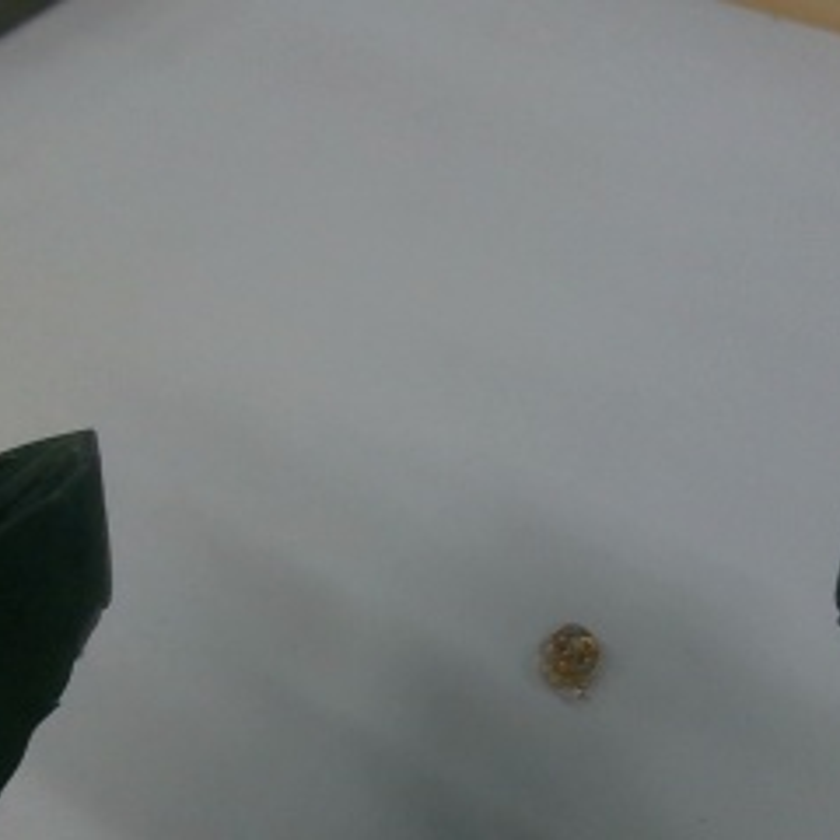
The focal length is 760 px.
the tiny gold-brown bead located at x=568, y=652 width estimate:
1.3 cm.
